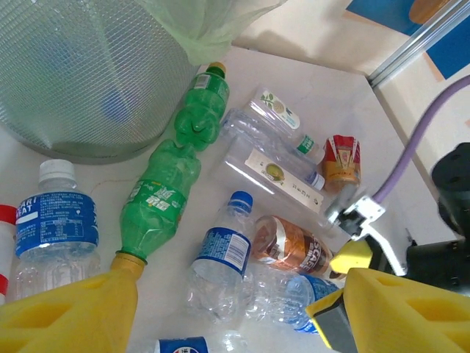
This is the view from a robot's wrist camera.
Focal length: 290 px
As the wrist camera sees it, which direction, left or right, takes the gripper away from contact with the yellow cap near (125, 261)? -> right
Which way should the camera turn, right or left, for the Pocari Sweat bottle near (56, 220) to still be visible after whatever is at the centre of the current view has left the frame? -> left
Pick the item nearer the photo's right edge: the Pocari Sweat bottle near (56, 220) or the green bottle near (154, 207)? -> the green bottle
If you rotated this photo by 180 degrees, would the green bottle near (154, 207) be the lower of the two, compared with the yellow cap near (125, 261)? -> yes
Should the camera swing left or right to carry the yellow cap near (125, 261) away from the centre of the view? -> right
